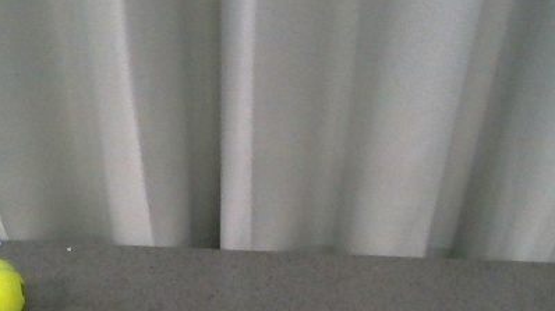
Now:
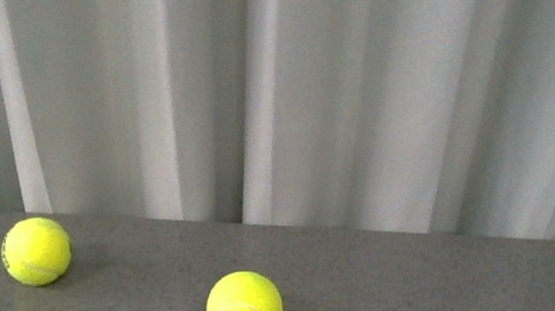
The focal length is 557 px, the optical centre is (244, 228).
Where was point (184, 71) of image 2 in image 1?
[149, 85]
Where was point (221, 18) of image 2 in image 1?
[190, 24]
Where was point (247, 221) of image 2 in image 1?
[225, 245]
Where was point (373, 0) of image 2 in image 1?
[363, 3]
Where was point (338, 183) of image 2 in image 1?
[324, 203]
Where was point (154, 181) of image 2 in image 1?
[120, 205]
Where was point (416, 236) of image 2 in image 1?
[411, 261]
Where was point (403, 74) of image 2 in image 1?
[398, 86]
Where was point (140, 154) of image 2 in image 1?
[103, 175]
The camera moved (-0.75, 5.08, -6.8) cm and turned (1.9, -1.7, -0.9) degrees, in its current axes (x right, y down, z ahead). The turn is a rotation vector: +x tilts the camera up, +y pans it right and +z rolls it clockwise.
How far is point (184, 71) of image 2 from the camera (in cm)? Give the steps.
Match in image 1: (149, 85)
Lens distortion: small
With the camera's turn undone = (149, 85) rotated by (-1.9, 1.7, 0.9) degrees = (169, 104)
Parallax in y = 104 - 71 = 33 px
Pixels from centre = 104 - 228 = -124 px
Depth = (focal length * move down - pixels from centre * move ahead) / parallax = (557 * 5.08 - (-124) * (-6.8)) / 33 = (2829.56 - 843.2) / 33 = 1986.36 / 33 = 60.2 cm
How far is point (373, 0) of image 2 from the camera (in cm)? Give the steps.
Match in image 1: (363, 3)
Lens distortion: small
With the camera's turn undone = (363, 3) rotated by (-1.9, 1.7, 0.9) degrees = (382, 25)
Parallax in y = 25 - 0 = 25 px
Pixels from centre = 25 - 228 = -203 px
Depth = (focal length * move down - pixels from centre * move ahead) / parallax = (557 * 5.08 - (-203) * (-6.8)) / 25 = (2829.56 - 1380.4) / 25 = 1449.16 / 25 = 58.0 cm
